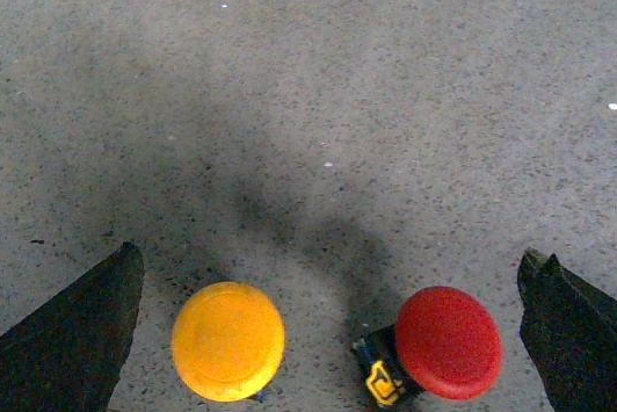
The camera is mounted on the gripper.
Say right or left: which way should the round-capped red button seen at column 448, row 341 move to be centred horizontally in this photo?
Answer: left
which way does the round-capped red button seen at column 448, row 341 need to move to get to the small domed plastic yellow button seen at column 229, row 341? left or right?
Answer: left
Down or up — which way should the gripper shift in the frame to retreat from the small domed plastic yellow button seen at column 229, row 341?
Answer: up
